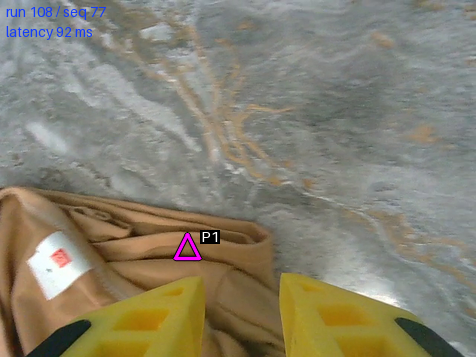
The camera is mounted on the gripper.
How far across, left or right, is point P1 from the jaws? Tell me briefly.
2.8 centimetres to the left, approximately.

